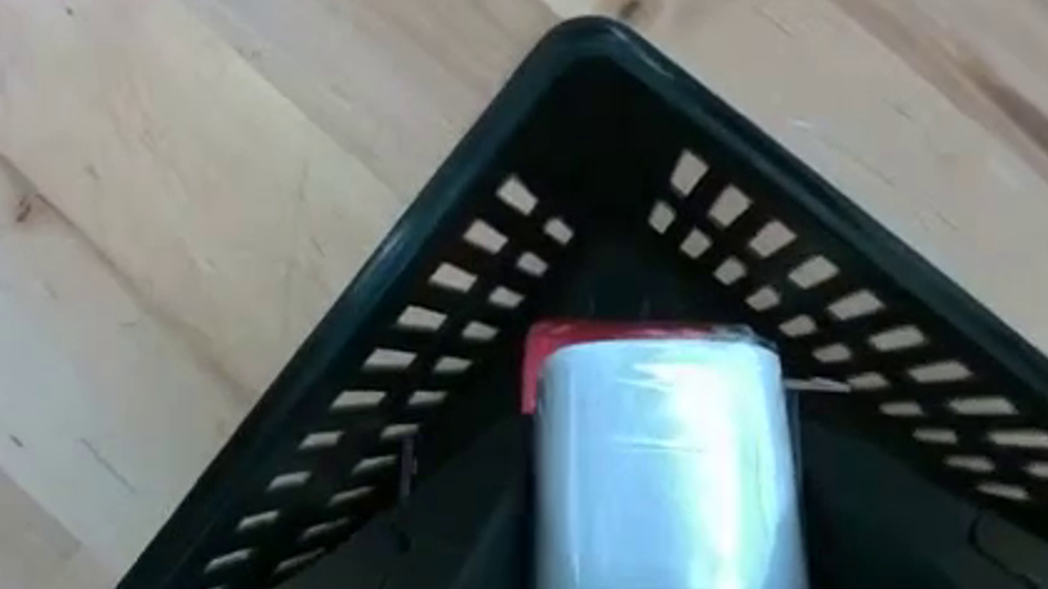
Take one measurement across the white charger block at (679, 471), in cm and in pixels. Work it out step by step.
Physical size ≈ 2.8 cm
Edge pixels: (537, 471), (792, 471)
Size in the image = 792 - 537 = 255 px
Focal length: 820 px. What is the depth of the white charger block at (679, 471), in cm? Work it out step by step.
Depth = focal length · physical size / size in the image = 820 · 2.8 / 255 = 9.0 cm
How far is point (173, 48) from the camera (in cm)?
15.1
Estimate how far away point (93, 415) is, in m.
0.15
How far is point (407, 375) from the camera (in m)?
0.12
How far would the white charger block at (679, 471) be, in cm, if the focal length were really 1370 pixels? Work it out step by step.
Depth = focal length · physical size / size in the image = 1370 · 2.8 / 255 = 15.0 cm
